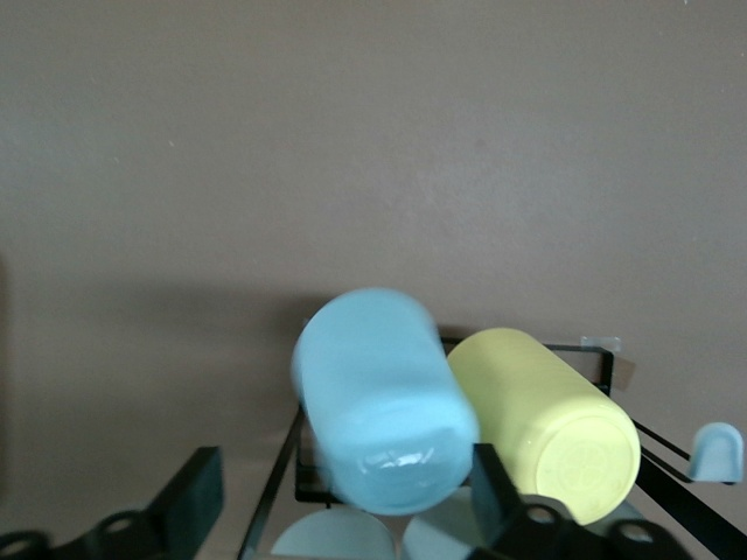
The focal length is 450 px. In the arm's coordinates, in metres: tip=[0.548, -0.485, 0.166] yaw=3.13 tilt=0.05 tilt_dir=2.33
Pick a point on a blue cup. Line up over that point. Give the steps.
Blue cup: pixel (379, 403)
Going straight down, the gripper lands at: (348, 456)
Gap right in the picture ≈ 0.012 m
Gap up in the picture ≈ 0.019 m
Picture right, in the arm's axes = (cos(yaw), sin(yaw)) = (cos(3.13), sin(3.13)) = (-1.000, 0.012)
Picture up, in the arm's axes = (-sin(yaw), cos(yaw)) = (-0.012, -1.000)
Move = gap right × picture right + gap up × picture up = 0.012 × (-1.000, 0.012) + 0.019 × (-0.012, -1.000) = (-0.012, -0.019) m
Goal = tip + move = (0.548, -0.485) + (-0.012, -0.019) = (0.536, -0.504) m
Distance to move = √((-0.012)² + (-0.019)²) = 0.022 m
Lined up to begin with (within 0.02 m)? 0.022 ≥ 0.02, so no
